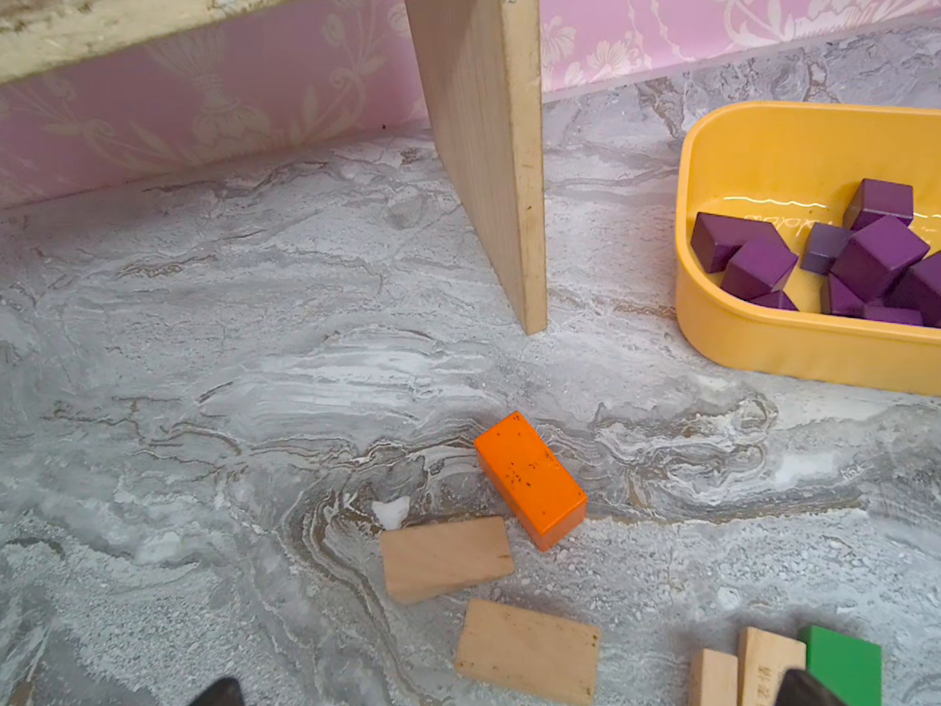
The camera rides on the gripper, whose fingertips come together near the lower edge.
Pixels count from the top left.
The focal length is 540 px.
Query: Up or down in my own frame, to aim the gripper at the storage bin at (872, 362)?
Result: down
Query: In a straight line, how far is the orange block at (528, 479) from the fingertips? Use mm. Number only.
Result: 173
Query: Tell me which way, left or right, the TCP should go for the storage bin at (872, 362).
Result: right
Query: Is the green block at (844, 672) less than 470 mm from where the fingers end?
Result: Yes
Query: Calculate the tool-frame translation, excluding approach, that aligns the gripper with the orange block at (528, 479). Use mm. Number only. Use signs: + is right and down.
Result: [8, 68]
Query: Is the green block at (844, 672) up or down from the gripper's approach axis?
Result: down
